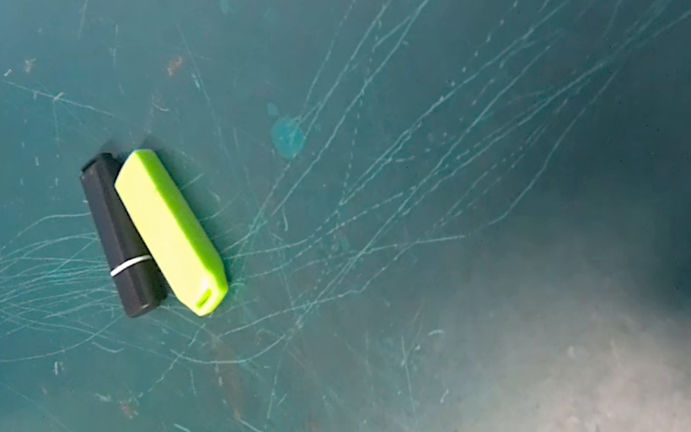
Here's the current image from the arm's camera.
How do the spot at (618, 251) and the spot at (349, 232) compare, which is closer to the camera? Format: JSON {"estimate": "spot at (618, 251)"}
How do the spot at (235, 272) and the spot at (547, 21) compare, which is closer to the camera? Format: JSON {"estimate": "spot at (547, 21)"}
How do the spot at (21, 162) and the spot at (294, 42) compare, which is closer to the camera? Format: JSON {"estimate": "spot at (294, 42)"}
